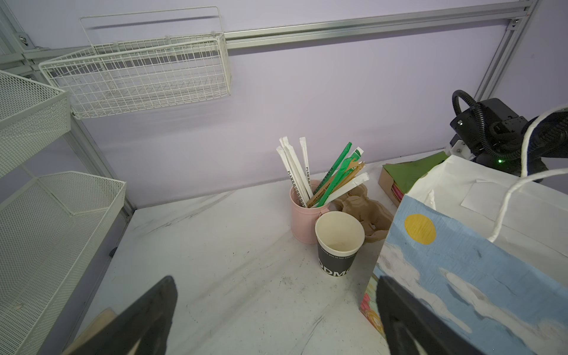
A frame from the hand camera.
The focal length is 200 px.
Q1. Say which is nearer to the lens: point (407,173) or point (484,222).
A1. point (484,222)

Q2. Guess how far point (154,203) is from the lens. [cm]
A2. 66.6

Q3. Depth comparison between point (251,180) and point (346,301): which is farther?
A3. point (251,180)

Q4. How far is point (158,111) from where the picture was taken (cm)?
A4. 51.4

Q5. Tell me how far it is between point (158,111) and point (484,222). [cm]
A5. 65.9

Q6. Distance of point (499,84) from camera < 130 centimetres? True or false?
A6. true

